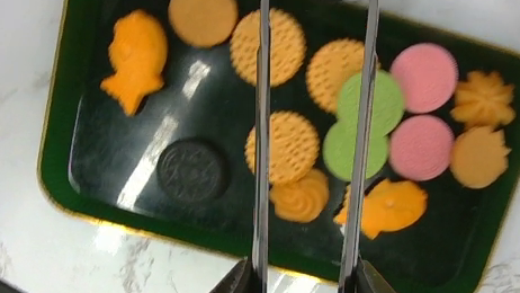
Give me the longest visible dimension of the orange fish at <136, 54>. -> 6.6 cm
To pick up the orange fish at <136, 54>, how wide is it across? -> 3.7 cm
How much distance separates the camera from the orange fish at <136, 54>? -> 28.1 cm
